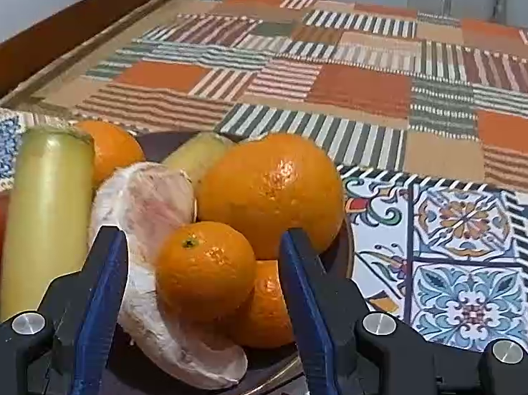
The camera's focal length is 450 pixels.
How far from the camera would you say the peeled pomelo segment located at column 146, row 200 is? No need to be exact. Answer: ~18 cm.
If I'm looking through this camera, how far away is the brown fruit plate located at column 138, row 393? No need to be exact. Answer: ~14 cm.
Tell which is farther away: the small orange located at column 205, row 264 or the yellow-green cylindrical fruit located at column 51, row 202. Answer: The yellow-green cylindrical fruit.
How far apart are the peeled pomelo segment located at column 146, row 200 and the yellow-green cylindrical fruit located at column 51, row 202 in real space, point to point? No need to be exact. Answer: ~4 cm.
